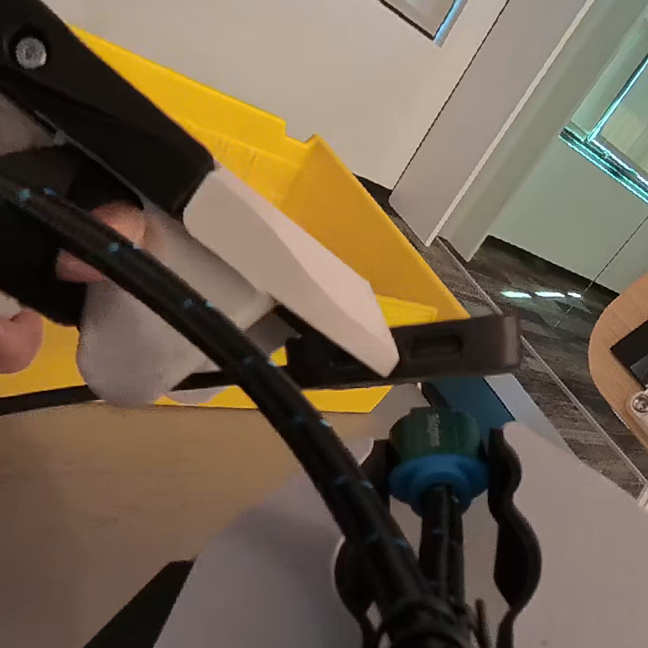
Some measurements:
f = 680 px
camera range to the switch located at (440, 345) (m)	0.173
camera range to the yellow bin located at (359, 232) (m)	0.517
camera range to pixel (525, 430) (m)	0.119
camera range to pixel (248, 323) (m)	0.165
camera range to pixel (118, 304) (m)	0.169
camera range to pixel (606, 508) (m)	0.094
depth reading for pixel (462, 132) (m)	3.558
